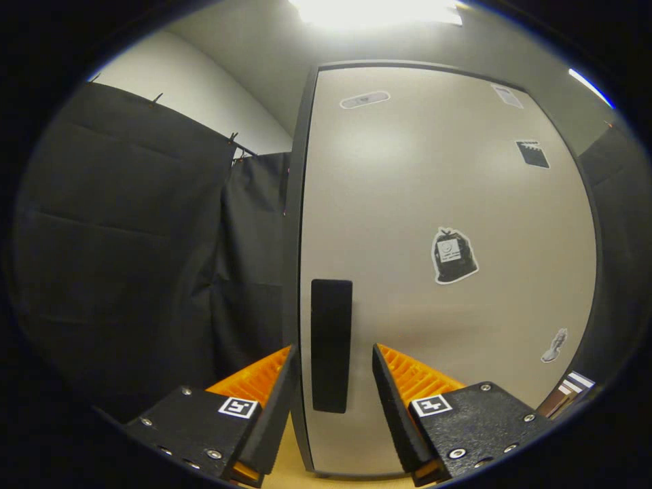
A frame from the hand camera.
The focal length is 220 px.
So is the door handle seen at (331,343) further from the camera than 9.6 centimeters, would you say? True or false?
true

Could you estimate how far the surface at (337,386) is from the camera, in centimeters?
around 15.0 centimeters

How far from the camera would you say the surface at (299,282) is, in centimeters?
around 20.1 centimeters

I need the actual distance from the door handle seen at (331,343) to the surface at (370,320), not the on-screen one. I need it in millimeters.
around 44 millimeters

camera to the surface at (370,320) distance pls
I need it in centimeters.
around 17.9 centimeters

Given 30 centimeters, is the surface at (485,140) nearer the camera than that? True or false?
true

